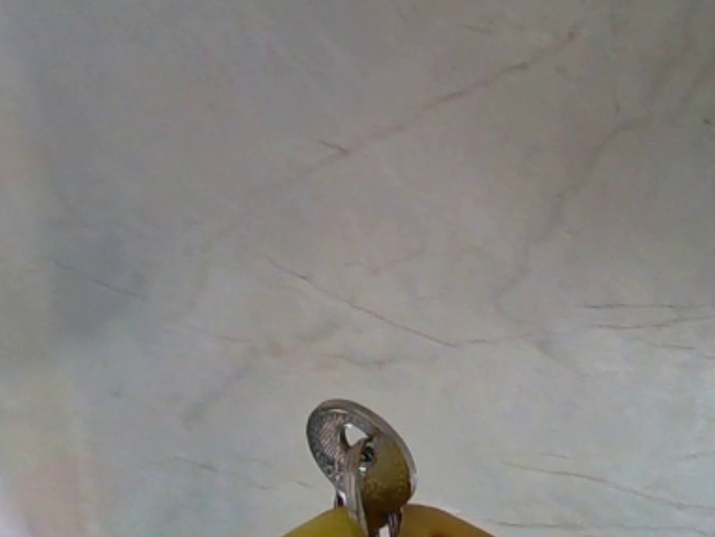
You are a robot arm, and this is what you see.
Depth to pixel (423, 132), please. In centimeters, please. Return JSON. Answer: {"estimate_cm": 15.3}
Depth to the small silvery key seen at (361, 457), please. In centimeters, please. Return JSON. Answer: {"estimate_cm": 8.5}
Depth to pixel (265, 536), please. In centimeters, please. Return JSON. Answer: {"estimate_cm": 26.3}
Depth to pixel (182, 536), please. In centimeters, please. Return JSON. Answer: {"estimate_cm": 30.8}
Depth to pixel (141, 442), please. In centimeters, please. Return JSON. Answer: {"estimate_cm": 29.8}
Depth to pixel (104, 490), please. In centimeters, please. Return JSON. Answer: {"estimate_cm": 34.4}
